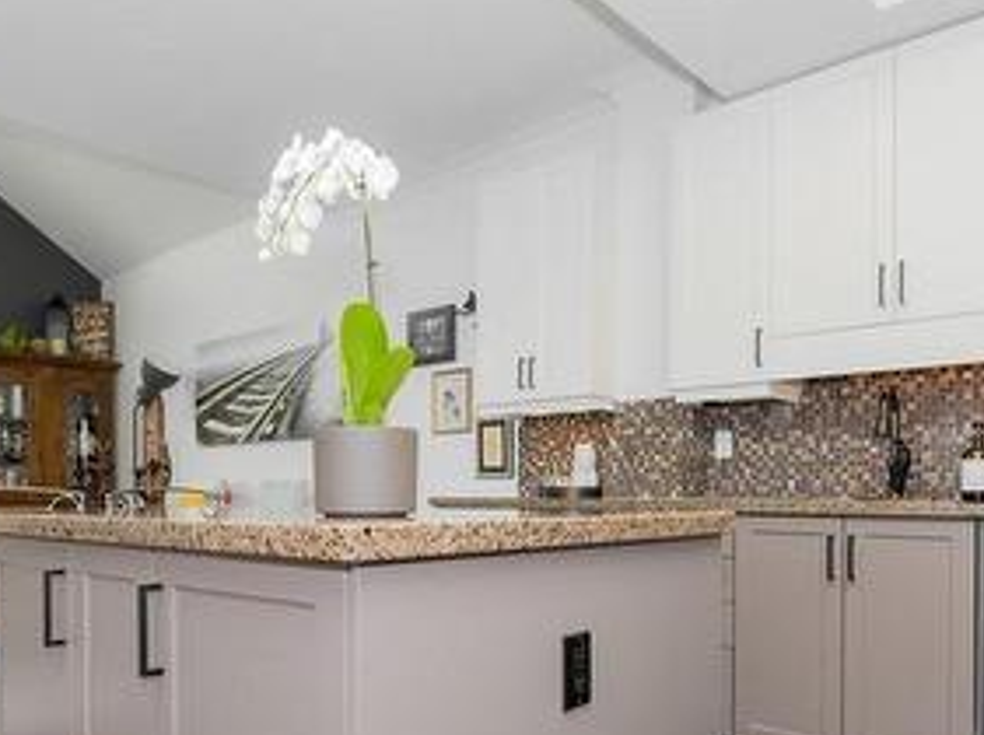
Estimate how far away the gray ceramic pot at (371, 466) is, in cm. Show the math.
Edges: (313, 470), (417, 470)
Physical span ≈ 16.2 cm
Apparent span = 417 − 313 = 104 px
Focal length ≈ 830 px
Distance from the camera = focal length × physical span ÷ apparent span = 830 × 16.2 ÷ 104 = 129.3 cm
